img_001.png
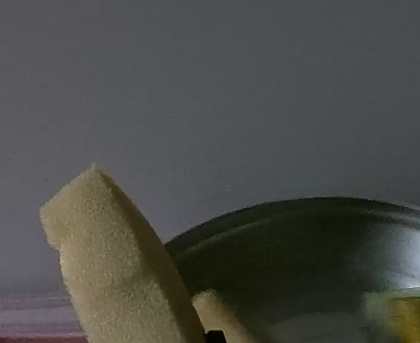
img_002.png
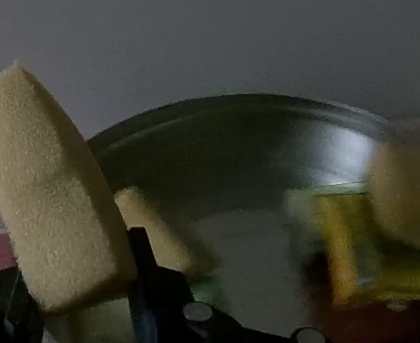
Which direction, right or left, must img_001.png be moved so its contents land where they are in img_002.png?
left
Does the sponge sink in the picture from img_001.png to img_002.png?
no
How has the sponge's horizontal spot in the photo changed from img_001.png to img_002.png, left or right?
left
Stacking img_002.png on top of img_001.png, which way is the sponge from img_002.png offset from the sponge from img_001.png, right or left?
left
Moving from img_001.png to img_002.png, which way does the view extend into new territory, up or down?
down
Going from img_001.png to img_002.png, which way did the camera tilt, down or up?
down
